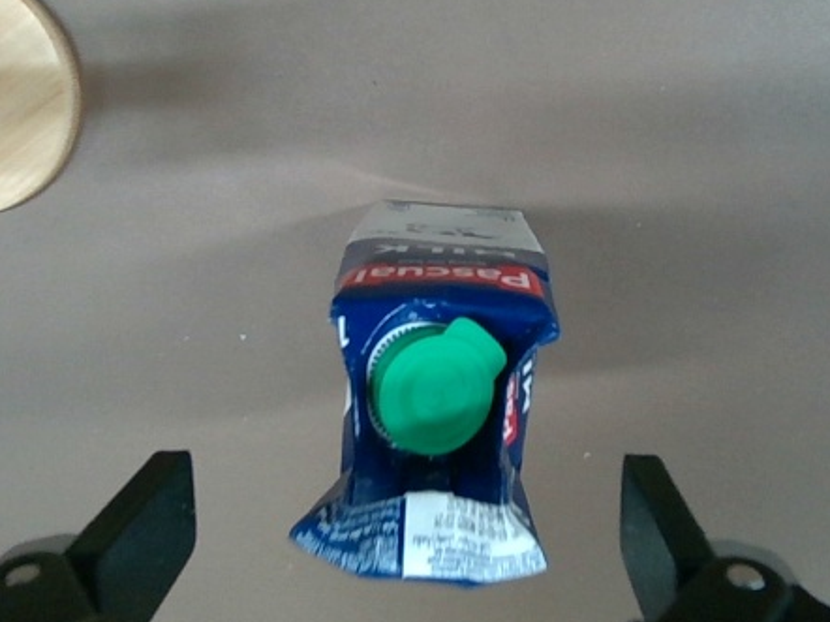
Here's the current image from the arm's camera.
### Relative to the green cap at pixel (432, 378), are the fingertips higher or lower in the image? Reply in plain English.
In the image, the fingertips appear lower than the green cap at pixel (432, 378).

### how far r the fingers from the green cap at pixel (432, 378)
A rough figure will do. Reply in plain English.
The green cap at pixel (432, 378) sits 1 in from the gripper's fingertips.

